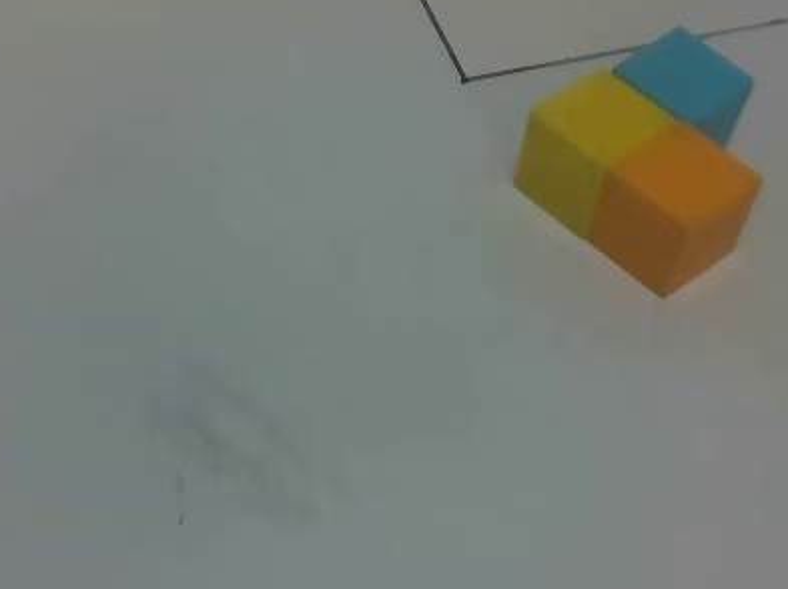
Tell me if the orange block at (678, 197) would slide into a 1 in opening without touching the sides. Return JSON.
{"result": false}

How much jaw opening does the blue cube require (inches)? Return JSON.
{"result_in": 1.6}

Estimate the distance between the camera and the blue cube. I need it in inches. Return JSON.
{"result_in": 16.9}

Say the depth of the orange block at (678, 197). I need it in inches. Return JSON.
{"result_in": 15.7}

